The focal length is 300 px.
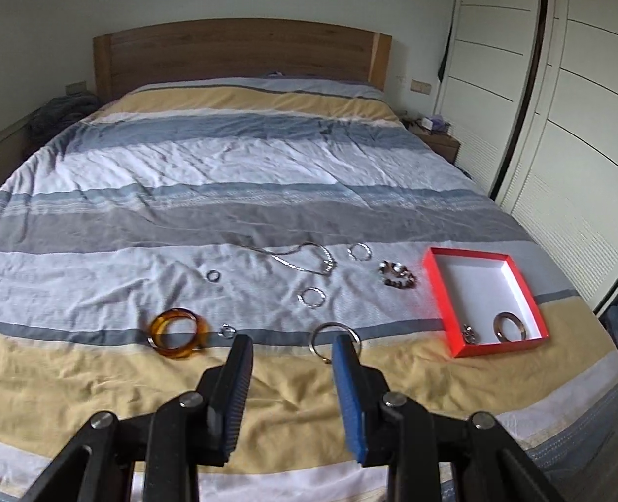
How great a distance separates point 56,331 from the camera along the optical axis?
317mm

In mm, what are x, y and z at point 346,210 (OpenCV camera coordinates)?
(81, -88, 655)

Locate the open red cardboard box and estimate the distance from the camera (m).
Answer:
(440, 301), 0.457 m

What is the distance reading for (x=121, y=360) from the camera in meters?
0.317

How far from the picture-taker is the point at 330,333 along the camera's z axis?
41.0 centimetres

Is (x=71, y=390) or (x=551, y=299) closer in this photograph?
(x=71, y=390)

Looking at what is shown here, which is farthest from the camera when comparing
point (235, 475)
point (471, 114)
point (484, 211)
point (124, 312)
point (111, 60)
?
point (471, 114)

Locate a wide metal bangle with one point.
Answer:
(510, 327)

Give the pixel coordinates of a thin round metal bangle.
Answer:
(356, 336)

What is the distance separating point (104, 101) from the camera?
4.644 ft

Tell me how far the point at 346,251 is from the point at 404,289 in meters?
0.128

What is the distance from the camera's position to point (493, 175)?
4.972 feet

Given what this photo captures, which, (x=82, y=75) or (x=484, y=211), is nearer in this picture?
(x=484, y=211)

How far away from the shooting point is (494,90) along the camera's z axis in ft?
4.494

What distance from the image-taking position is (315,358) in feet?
1.223

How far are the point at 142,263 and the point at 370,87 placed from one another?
64.20 inches

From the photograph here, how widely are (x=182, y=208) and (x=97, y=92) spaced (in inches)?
62.98

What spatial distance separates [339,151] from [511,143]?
1.152m

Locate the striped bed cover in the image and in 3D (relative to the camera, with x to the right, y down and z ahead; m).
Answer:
(150, 227), at (-0.308, -0.048, 0.531)

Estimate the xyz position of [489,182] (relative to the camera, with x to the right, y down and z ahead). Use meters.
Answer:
(1.086, -0.421, 1.553)

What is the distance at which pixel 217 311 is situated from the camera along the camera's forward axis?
402mm
